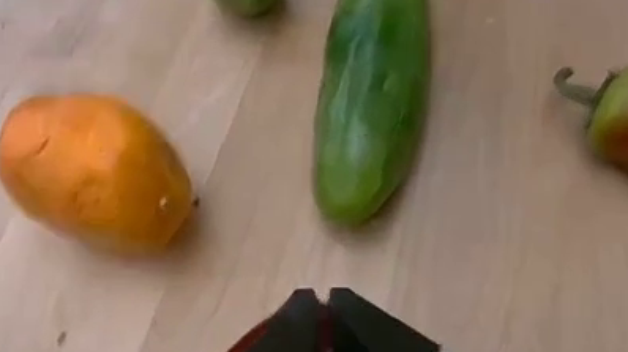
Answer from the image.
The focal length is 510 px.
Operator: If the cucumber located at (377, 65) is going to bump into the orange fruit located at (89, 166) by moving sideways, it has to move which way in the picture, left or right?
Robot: Left.
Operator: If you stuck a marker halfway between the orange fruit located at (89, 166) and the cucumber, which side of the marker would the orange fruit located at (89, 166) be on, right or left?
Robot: Left.
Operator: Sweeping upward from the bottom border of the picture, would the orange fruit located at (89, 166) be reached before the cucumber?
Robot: Yes.
